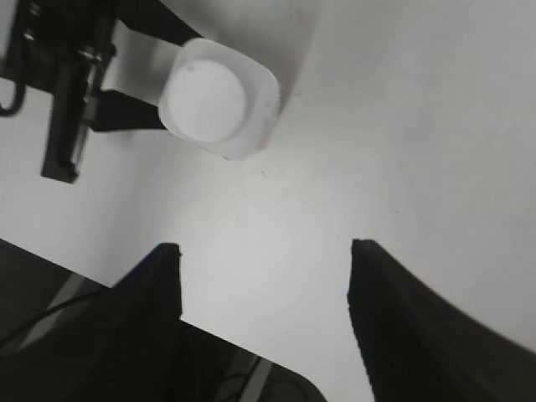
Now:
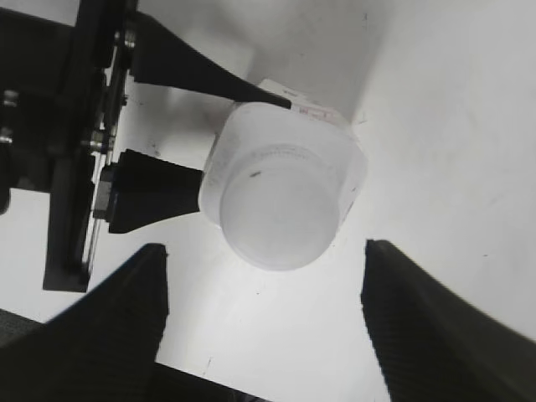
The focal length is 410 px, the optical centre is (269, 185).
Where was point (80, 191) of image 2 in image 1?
[75, 99]
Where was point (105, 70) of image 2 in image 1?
[102, 17]
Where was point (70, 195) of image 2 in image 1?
[68, 96]
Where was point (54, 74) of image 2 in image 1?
[66, 1]
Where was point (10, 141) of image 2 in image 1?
[32, 39]
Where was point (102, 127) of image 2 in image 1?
[93, 45]
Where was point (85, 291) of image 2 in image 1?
[71, 183]
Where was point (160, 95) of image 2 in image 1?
[145, 63]
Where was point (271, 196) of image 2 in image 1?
[203, 78]
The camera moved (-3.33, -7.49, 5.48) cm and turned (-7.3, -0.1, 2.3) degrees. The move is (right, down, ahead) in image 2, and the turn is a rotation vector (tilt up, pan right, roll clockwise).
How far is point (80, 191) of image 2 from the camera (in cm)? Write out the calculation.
Same point in image 1: (75, 99)
Lens distortion: small
Corrected for the turn = (75, 99) rotated by (7.3, 0.1, -2.3) degrees = (65, 51)
Parallax in y = 51 - 191 = -140 px
Pixels from centre = 51 - 185 = -134 px
Depth = (focal length · move down - pixels from centre · move ahead) / parallax = (410 · (-7.49) - (-134) · 5.48) / (-140) = (-3070.9 - (-734.32)) / (-140) = -2336.58 / (-140) = 16.7 cm
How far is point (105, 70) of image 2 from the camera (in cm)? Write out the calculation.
Same point in image 1: (102, 17)
Lens distortion: small
Corrected for the turn = (102, 17) rotated by (7.3, 0.1, -2.3) degrees = (84, -40)
Parallax in y = -40 - 70 = -110 px
Pixels from centre = -40 - 185 = -225 px
Depth = (focal length · move down - pixels from centre · move ahead) / parallax = (410 · (-7.49) - (-225) · 5.48) / (-110) = (-3070.9 - (-1233)) / (-110) = -1837.9 / (-110) = 16.7 cm
